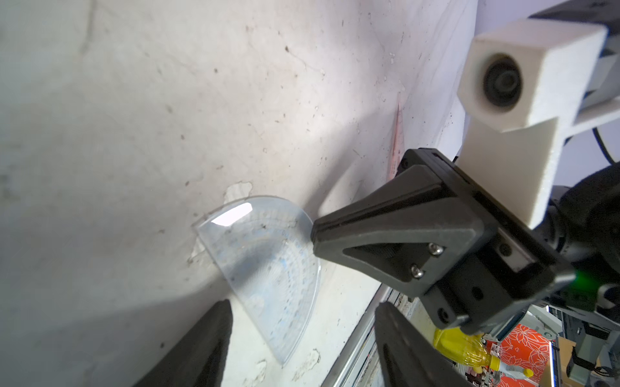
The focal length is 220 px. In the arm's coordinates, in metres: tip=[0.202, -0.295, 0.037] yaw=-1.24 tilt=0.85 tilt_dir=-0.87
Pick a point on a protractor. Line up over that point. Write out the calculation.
Protractor: pixel (265, 268)
Going straight down, the gripper lands at: (268, 287)
Error right in the picture: about -0.001 m
Error up in the picture: about 0.011 m
Picture right, in the arm's axes = (cos(yaw), sin(yaw)) = (cos(-1.24), sin(-1.24)) = (0.325, -0.946)
Picture up, in the arm's axes = (-sin(yaw), cos(yaw)) = (0.946, 0.325)
Move = error right * picture right + error up * picture up = -0.001 * (0.325, -0.946) + 0.011 * (0.946, 0.325) = (0.010, 0.005) m
New position = tip + move = (0.202, -0.295) + (0.010, 0.005) = (0.212, -0.290) m
Distance to move = sqrt(0.010^2 + 0.005^2) = 0.011 m
Already lined up (within 0.02 m)? 0.011 < 0.02, so yes
